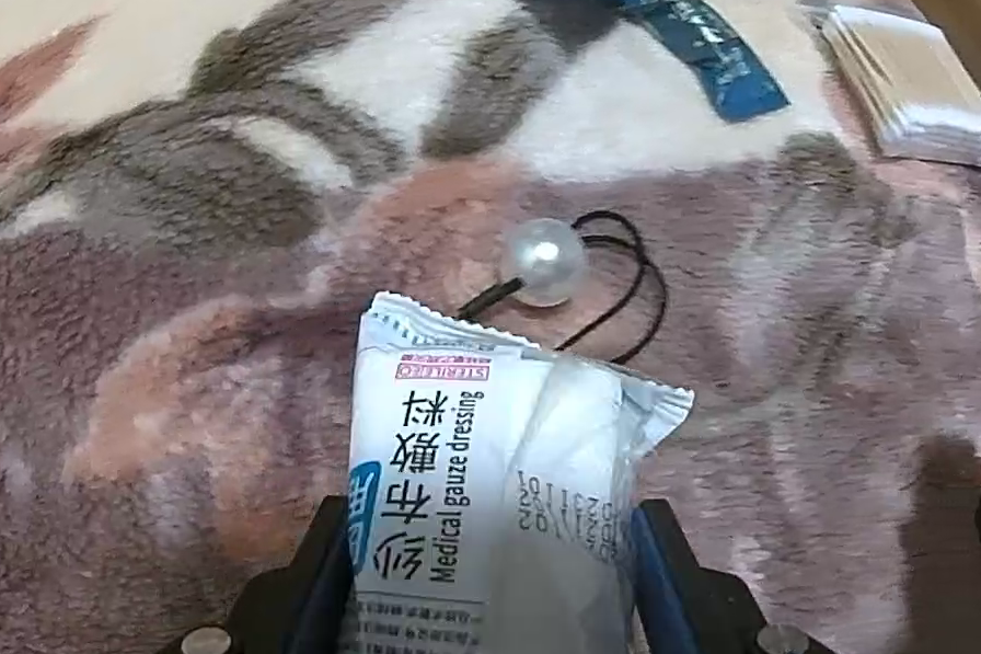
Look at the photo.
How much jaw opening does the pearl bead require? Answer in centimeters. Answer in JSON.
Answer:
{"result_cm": 2.2}
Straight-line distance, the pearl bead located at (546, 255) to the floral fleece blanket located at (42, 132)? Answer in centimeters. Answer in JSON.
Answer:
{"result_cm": 16.3}
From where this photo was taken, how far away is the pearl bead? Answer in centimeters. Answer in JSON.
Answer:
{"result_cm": 17.2}
